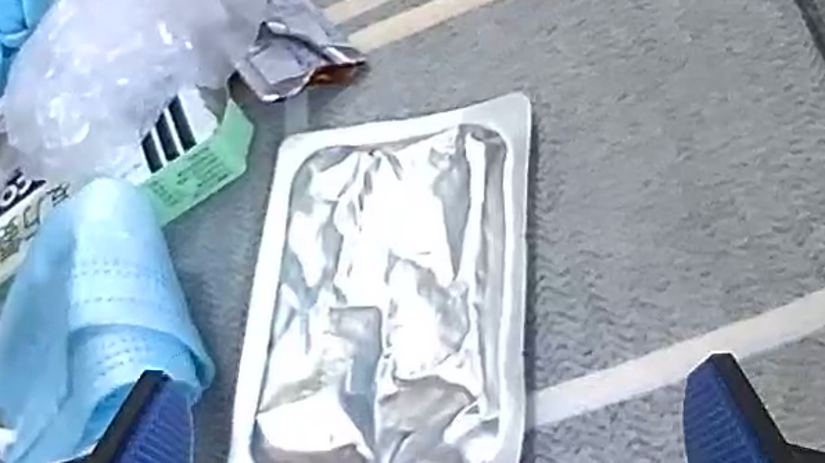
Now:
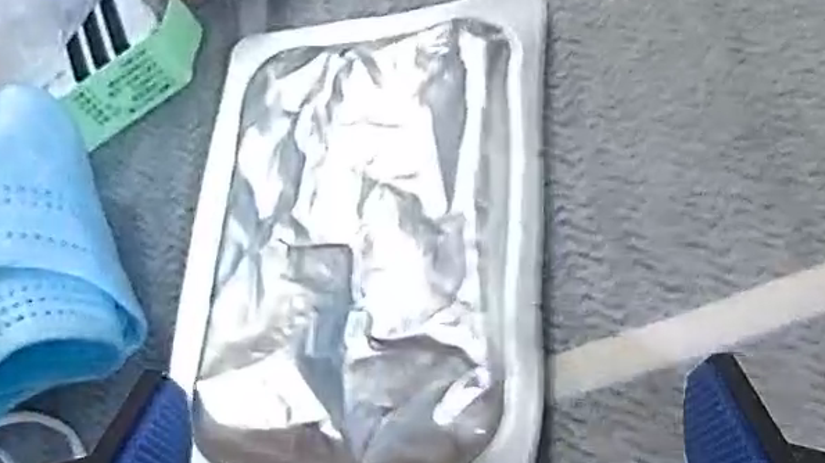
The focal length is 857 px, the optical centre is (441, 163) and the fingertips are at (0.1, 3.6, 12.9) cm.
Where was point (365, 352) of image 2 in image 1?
[391, 390]
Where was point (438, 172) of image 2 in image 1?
[447, 250]
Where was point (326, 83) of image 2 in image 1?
[358, 177]
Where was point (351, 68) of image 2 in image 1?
[378, 165]
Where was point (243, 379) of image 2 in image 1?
[294, 411]
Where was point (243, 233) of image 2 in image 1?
[294, 297]
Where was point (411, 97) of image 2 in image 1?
[426, 189]
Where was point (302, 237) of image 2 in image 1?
[342, 301]
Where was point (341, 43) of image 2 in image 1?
[370, 143]
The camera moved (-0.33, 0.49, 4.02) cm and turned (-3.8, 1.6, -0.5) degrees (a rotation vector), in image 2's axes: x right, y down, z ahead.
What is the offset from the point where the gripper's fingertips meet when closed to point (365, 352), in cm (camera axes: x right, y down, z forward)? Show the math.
In image 1: (391, 390)
Lens distortion: too large to triangulate
Depth by eye: about 13.0 cm
Right of the camera = (x - centre x) * depth / focal length = (365 - 441) * 13.0 / 857 = -1.2 cm
Down from the camera = (y - centre y) * depth / focal length = (352 - 163) * 13.0 / 857 = 2.9 cm
From the fingertips = (right, down, depth) - fingertips = (-1.2, 2.9, 13.0) - (0.1, 3.6, 12.9) = (-1.3, -0.7, 0.1) cm
Between the fingers? yes
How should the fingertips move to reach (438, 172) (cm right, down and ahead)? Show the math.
In image 1: (447, 250)
Lens distortion: small
Without the rotation = (447, 250) rotated by (3.8, -1.6, 0.5) degrees = (423, 193)
Shift in y = 193 - 172 = 21 px
Pixels from centre = 193 - 163 = 30 px
Depth = (focal length * move down - pixels from centre * move ahead) / shift = (857 * 0.49 - 30 * 4.02) / 21 = (419.93 - 120.6) / 21 = 299.33 / 21 = 14.3 cm
Right of the camera = (x - centre x) * depth / focal length = (438 - 441) * 14.3 / 857 = -0.1 cm
Down from the camera = (y - centre y) * depth / focal length = (172 - 163) * 14.3 / 857 = 0.2 cm
From the fingertips = (right, down, depth) - fingertips = (-0.1, 0.2, 14.3) - (0.1, 3.6, 12.9) = (-0.2, -3.4, 1.4) cm
Between the fingers? no
